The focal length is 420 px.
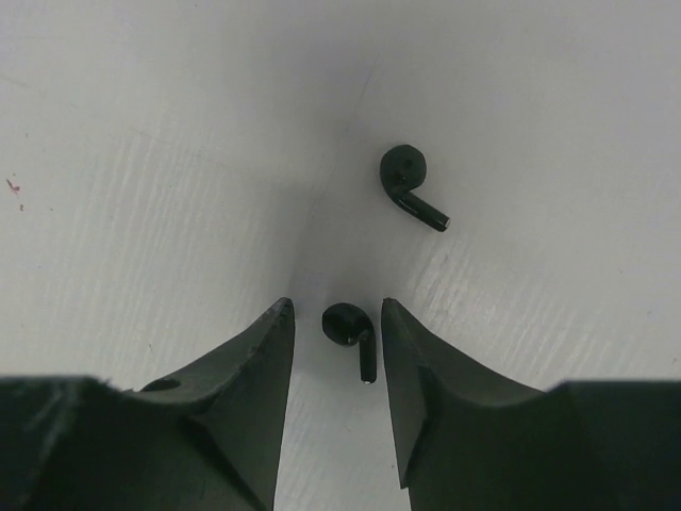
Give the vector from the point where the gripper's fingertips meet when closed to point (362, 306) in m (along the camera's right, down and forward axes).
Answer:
(0.009, 0.000, 0.003)

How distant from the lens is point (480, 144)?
14.2cm

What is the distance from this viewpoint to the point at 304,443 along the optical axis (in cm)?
16.3

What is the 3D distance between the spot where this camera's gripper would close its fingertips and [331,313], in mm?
3

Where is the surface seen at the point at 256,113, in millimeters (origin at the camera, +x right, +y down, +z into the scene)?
(-29, -49, 141)

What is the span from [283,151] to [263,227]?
2.7cm

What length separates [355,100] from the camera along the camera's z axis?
0.140m

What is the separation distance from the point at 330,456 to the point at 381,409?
29mm

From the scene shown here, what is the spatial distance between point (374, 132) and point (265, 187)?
0.042 m

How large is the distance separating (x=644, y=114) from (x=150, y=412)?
170mm

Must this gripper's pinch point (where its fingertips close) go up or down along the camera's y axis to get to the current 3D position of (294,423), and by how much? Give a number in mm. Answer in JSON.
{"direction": "down", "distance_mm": 47}

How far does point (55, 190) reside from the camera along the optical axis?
0.478 feet

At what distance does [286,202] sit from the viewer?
146mm

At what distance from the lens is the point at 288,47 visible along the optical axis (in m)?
0.137

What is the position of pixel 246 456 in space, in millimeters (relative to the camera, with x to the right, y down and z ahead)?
(-17, 35, 74)

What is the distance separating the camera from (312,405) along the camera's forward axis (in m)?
0.160

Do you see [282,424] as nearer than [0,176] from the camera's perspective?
Yes

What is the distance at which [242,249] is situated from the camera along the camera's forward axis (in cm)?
14.9

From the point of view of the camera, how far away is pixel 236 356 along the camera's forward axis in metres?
0.092

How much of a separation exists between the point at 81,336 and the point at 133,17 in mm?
115

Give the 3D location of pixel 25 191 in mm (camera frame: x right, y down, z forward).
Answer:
(-113, -24, 146)

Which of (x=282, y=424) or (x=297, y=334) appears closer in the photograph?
(x=282, y=424)

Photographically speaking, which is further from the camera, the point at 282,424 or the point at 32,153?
the point at 32,153

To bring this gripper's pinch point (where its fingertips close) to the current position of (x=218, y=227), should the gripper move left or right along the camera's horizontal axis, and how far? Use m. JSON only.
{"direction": "left", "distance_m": 0.043}

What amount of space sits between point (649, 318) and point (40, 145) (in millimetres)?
229
